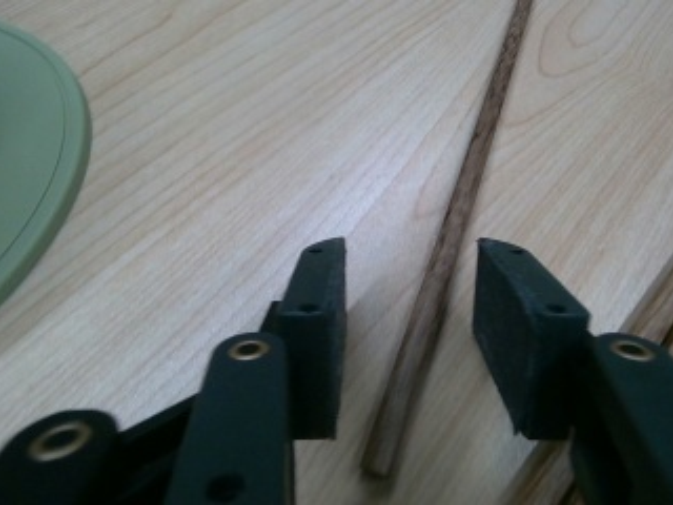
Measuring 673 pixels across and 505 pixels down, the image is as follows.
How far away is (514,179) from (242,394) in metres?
0.103

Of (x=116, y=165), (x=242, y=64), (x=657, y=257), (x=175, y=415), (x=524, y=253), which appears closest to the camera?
(x=175, y=415)

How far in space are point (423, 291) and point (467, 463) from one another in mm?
40

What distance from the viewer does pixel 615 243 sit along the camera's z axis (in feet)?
0.387

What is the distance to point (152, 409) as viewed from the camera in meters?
0.103

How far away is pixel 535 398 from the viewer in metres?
0.070

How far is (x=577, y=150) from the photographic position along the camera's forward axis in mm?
135

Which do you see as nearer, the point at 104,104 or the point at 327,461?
the point at 327,461

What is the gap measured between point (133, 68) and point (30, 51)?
0.035 metres

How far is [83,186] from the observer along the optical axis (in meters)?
0.136

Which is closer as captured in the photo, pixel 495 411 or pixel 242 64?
pixel 495 411

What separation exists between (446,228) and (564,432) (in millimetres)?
63

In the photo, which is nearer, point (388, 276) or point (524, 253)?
point (524, 253)

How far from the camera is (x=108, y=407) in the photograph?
0.340 feet

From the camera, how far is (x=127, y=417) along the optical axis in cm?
10.2

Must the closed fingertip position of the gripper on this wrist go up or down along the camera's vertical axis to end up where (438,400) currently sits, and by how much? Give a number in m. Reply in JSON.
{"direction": "down", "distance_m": 0.027}

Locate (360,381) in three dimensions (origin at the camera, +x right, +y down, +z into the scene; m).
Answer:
(0.006, 0.029, 0.103)

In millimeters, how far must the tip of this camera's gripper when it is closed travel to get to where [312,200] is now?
37

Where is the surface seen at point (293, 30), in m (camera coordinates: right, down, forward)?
(-0.016, -0.082, 0.169)

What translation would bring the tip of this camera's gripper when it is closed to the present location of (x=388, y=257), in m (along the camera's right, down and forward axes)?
(-0.004, -0.005, 0.007)

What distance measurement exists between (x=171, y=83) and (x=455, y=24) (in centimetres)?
10.5

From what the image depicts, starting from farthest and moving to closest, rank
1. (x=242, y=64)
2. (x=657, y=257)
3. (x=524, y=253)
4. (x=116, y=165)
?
(x=242, y=64) > (x=116, y=165) > (x=657, y=257) > (x=524, y=253)

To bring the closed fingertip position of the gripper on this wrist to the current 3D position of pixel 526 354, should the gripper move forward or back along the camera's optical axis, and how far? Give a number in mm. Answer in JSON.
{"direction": "back", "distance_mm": 42}

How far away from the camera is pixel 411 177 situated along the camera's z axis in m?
0.132

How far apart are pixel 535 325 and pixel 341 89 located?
0.364 feet

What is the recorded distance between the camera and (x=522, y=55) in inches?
6.20

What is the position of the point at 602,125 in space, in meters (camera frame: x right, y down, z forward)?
(0.085, -0.041, 0.140)
